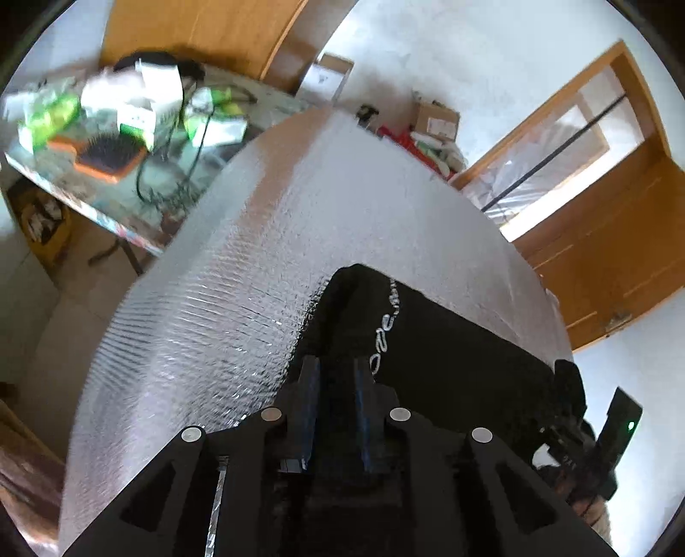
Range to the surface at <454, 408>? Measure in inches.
7.3 inches
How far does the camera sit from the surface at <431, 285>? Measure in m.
0.253 metres
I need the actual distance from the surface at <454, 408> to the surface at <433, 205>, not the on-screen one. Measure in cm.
27.3 centimetres
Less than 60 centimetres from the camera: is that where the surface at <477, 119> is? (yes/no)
no
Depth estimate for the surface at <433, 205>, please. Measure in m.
0.347 metres
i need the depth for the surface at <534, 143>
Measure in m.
1.102 metres
